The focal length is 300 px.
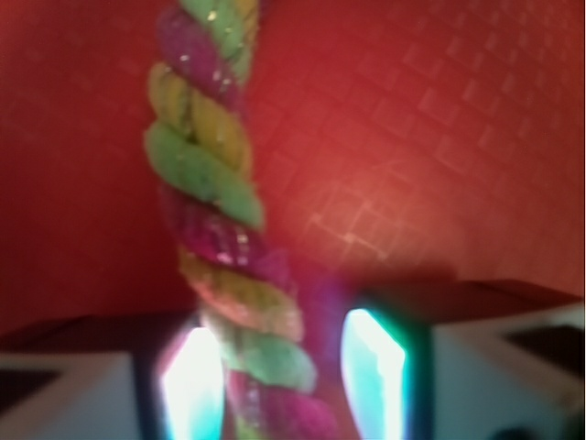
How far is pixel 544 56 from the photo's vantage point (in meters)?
0.072

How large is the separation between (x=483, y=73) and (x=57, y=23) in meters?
0.108

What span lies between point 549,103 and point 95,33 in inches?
4.59

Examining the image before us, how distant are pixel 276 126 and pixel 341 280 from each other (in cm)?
3.8

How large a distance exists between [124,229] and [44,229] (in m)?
0.019

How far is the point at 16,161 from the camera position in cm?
6.6

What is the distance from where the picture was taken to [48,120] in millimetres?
67

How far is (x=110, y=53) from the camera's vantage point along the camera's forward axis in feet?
0.223

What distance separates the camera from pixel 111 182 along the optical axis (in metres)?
0.067

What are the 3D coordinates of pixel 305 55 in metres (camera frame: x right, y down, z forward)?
(0.006, -0.040, 0.069)

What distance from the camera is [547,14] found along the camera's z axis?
73 millimetres

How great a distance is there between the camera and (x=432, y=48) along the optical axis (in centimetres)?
7.1

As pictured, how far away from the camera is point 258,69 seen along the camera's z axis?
2.71 inches

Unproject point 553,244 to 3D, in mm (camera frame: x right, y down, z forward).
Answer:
(70, 5, 70)

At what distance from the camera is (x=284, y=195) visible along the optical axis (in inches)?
2.69

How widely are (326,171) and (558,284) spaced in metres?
0.066

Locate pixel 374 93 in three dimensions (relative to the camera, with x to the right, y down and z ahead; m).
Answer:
(0.023, -0.031, 0.070)

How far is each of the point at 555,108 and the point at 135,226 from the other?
0.110 metres
